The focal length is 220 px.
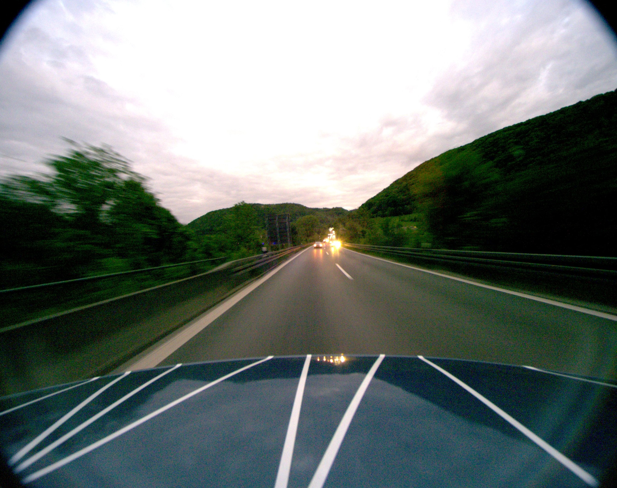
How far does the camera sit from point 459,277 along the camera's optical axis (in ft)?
30.6

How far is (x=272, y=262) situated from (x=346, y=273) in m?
6.12

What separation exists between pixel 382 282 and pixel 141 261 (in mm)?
21092

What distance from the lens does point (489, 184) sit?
12.6 metres

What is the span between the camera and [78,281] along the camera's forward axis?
12.5 m

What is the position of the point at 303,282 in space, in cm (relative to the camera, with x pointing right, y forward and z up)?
(-28, 944, -158)

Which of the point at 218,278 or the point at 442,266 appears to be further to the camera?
the point at 442,266

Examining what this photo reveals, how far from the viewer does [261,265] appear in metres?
11.6

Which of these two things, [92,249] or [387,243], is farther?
[387,243]

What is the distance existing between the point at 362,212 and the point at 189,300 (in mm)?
74965

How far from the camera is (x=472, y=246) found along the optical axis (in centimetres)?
1164

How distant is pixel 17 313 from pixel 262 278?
30.1ft

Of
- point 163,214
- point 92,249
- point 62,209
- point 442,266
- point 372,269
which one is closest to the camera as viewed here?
point 442,266

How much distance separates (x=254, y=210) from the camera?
38.7m

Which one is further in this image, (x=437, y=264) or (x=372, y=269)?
(x=372, y=269)

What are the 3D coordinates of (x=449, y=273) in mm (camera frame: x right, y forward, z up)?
(6611, 10233, -1275)

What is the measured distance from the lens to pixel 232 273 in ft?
25.0

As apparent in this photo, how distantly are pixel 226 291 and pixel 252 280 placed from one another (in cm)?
298

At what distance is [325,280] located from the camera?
10.0 metres

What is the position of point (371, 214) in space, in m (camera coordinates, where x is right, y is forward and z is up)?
(20.80, 72.95, 10.84)

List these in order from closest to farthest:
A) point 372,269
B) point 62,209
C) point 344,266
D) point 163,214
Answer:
1. point 372,269
2. point 344,266
3. point 62,209
4. point 163,214

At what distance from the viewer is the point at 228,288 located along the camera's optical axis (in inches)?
272

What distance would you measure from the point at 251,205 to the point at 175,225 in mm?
12562
